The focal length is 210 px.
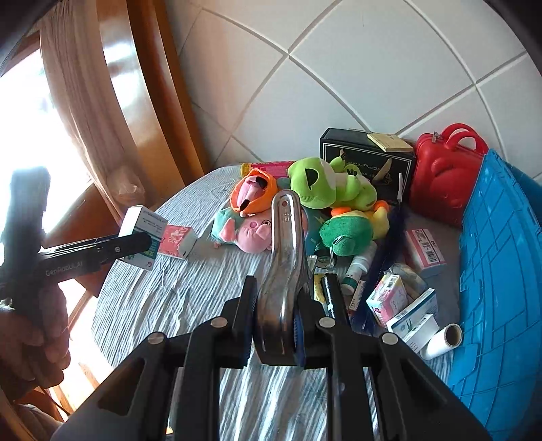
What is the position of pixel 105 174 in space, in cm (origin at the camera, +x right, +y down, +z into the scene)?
(-121.3, -40.9, 114.3)

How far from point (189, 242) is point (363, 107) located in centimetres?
66.5

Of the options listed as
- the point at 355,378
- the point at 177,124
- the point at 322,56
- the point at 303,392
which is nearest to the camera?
the point at 355,378

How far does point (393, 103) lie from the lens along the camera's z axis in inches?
18.14

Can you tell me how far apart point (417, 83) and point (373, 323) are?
64.2cm

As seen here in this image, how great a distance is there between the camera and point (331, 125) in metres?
0.614

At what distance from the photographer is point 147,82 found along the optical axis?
582mm

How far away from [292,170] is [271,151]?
39.2 cm

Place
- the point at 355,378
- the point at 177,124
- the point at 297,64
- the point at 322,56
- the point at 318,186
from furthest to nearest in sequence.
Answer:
the point at 177,124 → the point at 297,64 → the point at 322,56 → the point at 318,186 → the point at 355,378

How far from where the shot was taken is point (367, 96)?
1.596ft

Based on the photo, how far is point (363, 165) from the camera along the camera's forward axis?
529 millimetres

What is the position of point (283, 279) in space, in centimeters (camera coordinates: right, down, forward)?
(0.7, 2.6, 10.6)

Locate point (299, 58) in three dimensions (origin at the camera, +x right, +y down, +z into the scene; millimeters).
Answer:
(91, -531, 481)

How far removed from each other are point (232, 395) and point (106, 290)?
20.27 inches

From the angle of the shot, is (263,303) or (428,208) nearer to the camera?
(263,303)

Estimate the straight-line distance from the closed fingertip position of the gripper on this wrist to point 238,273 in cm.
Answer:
38.3

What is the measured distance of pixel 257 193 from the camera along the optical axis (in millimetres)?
468

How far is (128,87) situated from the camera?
0.613m

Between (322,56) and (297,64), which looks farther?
(297,64)

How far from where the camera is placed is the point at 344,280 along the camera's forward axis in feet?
1.367

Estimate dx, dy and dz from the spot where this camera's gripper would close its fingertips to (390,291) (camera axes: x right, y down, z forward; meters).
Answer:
(0.212, 0.073, 0.188)

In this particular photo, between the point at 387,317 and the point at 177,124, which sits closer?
the point at 387,317

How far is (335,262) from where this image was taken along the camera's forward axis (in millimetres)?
441

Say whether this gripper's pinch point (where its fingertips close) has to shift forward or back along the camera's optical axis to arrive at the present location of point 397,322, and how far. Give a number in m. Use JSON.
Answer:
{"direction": "forward", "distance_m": 0.166}

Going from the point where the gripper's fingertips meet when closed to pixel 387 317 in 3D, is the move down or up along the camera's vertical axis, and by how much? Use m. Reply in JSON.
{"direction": "down", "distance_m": 0.123}

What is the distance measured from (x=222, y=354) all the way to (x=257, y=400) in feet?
1.138

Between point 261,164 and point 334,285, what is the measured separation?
49.5 centimetres
